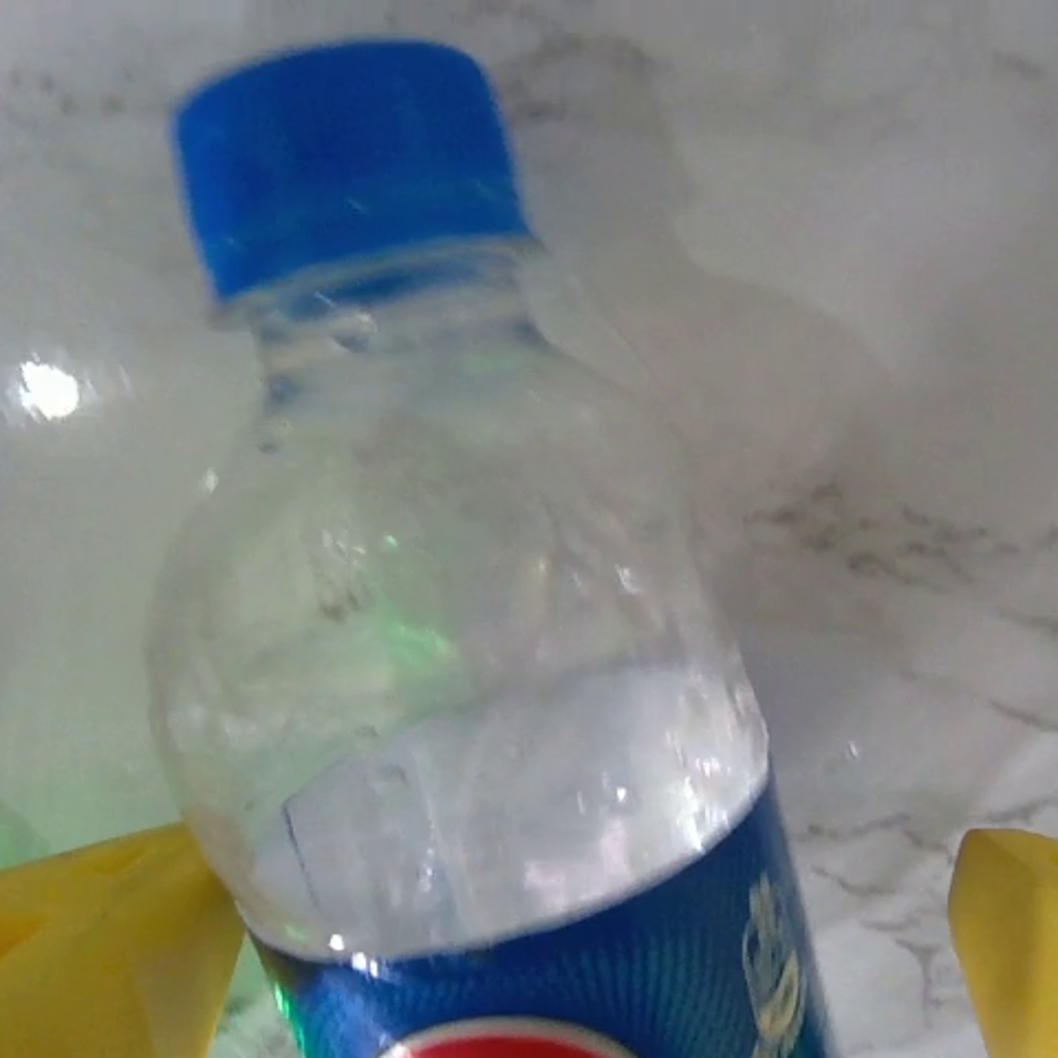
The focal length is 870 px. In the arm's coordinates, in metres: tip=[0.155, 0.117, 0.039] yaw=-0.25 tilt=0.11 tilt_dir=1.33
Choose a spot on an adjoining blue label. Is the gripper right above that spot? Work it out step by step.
Adjoining blue label: pixel (602, 1003)
Spot straight below the gripper: (600, 871)
Offset right in the picture ≈ 0.000 m
Offset up in the picture ≈ 0.001 m
Picture right, in the arm's axes = (cos(yaw), sin(yaw)) = (cos(-0.25), sin(-0.25)) = (0.969, -0.247)
Picture up, in the arm's axes = (-sin(yaw), cos(yaw)) = (0.247, 0.969)
Move = offset right × picture right + offset up × picture up = 0.000 × (0.969, -0.247) + 0.001 × (0.247, 0.969) = (0.000, 0.001) m
Target = tip + move = (0.155, 0.117) + (0.000, 0.001) = (0.155, 0.118) m
Length of the move = √(0.000² + 0.001²) = 0.001 m
Lined up (within 0.02 m)? 0.001 < 0.02, so yes
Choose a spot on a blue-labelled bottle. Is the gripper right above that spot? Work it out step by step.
Blue-labelled bottle: pixel (459, 732)
Spot straight below the gripper: (600, 871)
Offset right in the picture ≈ -0.012 m
Offset up in the picture ≈ 0.023 m
Picture right, in the arm's axes = (cos(yaw), sin(yaw)) = (cos(-0.25), sin(-0.25)) = (0.969, -0.247)
Picture up, in the arm's axes = (-sin(yaw), cos(yaw)) = (0.247, 0.969)
Move = offset right × picture right + offset up × picture up = -0.012 × (0.969, -0.247) + 0.023 × (0.247, 0.969) = (-0.006, 0.025) m
Target = tip + move = (0.155, 0.117) + (-0.006, 0.025) = (0.149, 0.142) m
Length of the move = √((-0.006)² + 0.025²) = 0.026 m
Lined up (within 0.02 m)? 0.026 ≥ 0.02, so no
